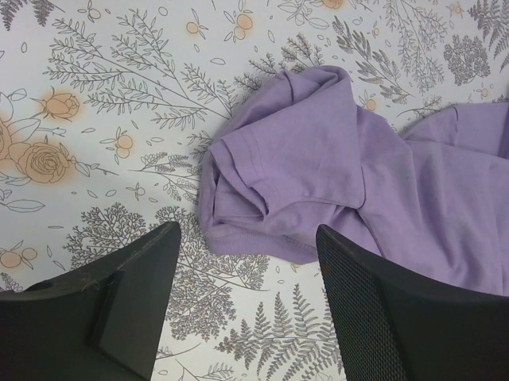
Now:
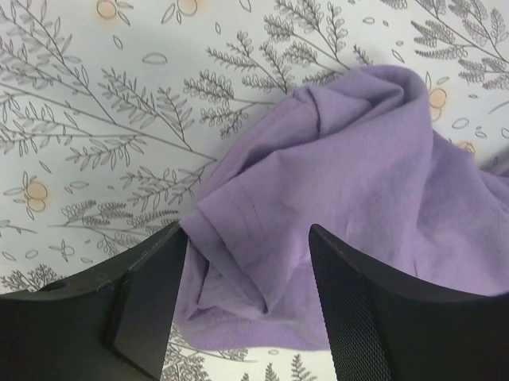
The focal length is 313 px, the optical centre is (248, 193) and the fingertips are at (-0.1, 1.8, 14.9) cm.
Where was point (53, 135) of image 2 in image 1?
[145, 102]
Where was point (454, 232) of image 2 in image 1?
[384, 165]
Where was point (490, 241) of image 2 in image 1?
[403, 171]
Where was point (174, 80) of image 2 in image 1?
[228, 76]
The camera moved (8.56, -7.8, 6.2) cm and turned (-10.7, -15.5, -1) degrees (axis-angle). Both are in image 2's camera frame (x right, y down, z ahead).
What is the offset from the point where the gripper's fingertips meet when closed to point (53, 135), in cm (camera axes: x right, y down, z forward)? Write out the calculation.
In image 1: (145, 102)
Lens distortion: small
With the camera's turn undone = (145, 102) rotated by (10.7, 15.5, 1) degrees = (231, 39)
Parallax in x = 231 - 53 = 178 px
Pixels from centre = 231 - 248 = -17 px
Depth = (focal length * move right - pixels from centre * move ahead) / parallax = (313 * 8.56 - (-17) * 6.2) / 178 = (2679.28 - (-105.4)) / 178 = 2784.68 / 178 = 15.6 cm
Right of the camera = (x - centre x) * depth / focal length = (53 - 248) * 15.6 / 313 = -9.7 cm
Down from the camera = (y - centre y) * depth / focal length = (135 - 193) * 15.6 / 313 = -2.9 cm
Offset = (right, down, depth) - fingertips = (-9.7, -2.9, 15.6) - (-0.1, 1.8, 14.9) = (-9.6, -4.7, 0.7) cm
Would closing now pinch that exact spot? no
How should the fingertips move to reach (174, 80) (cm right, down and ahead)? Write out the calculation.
In image 1: (228, 76)
Lens distortion: small
With the camera's turn undone = (228, 76) rotated by (10.7, 15.5, 1) degrees = (319, 0)
Parallax in x = 319 - 174 = 145 px
Pixels from centre = 319 - 248 = 71 px
Depth = (focal length * move right - pixels from centre * move ahead) / parallax = (313 * 8.56 - 71 * 6.2) / 145 = (2679.28 - 440.2) / 145 = 2239.08 / 145 = 15.4 cm
Right of the camera = (x - centre x) * depth / focal length = (174 - 248) * 15.4 / 313 = -3.6 cm
Down from the camera = (y - centre y) * depth / focal length = (80 - 193) * 15.4 / 313 = -5.6 cm
Offset = (right, down, depth) - fingertips = (-3.6, -5.6, 15.4) - (-0.1, 1.8, 14.9) = (-3.5, -7.4, 0.5) cm
Would closing now pinch that exact spot? no
